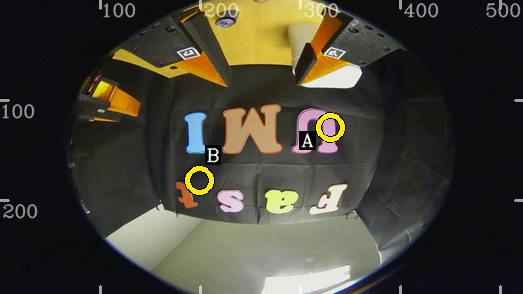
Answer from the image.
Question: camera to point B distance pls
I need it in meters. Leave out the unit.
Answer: 0.707

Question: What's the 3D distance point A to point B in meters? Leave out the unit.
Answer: 0.864

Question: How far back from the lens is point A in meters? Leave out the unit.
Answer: 0.670

